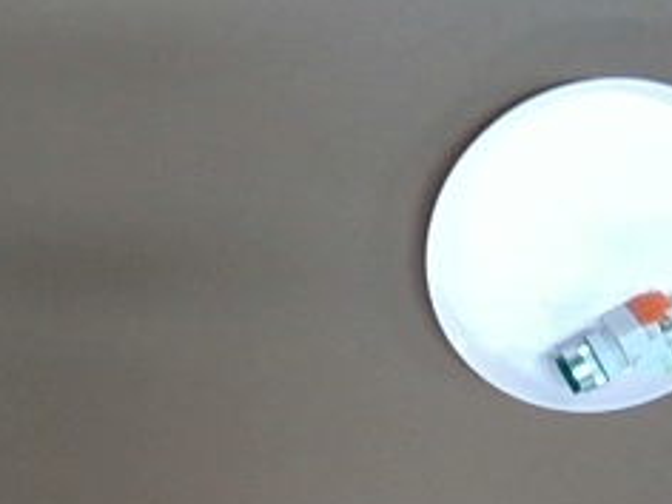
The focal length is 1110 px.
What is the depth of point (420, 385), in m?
0.639
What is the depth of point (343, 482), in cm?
66.2
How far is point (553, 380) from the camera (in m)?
0.621
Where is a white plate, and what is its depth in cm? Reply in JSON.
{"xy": [610, 186], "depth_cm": 59.1}
